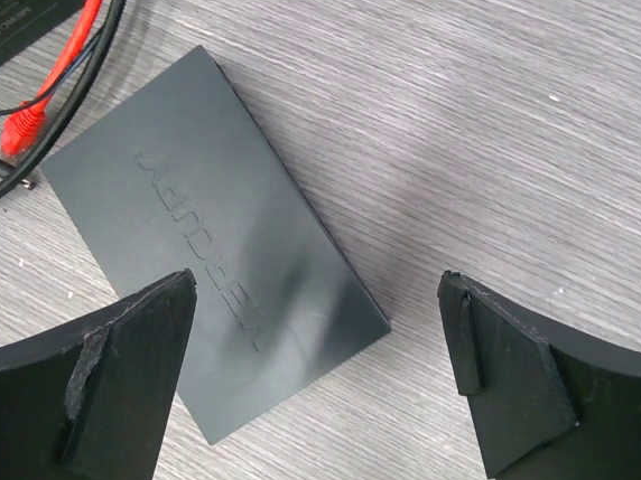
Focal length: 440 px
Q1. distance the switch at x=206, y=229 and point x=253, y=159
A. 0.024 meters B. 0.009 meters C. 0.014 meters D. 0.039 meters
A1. D

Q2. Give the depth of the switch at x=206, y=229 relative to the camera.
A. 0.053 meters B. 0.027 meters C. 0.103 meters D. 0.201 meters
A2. D

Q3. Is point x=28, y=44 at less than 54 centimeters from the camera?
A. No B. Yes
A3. B

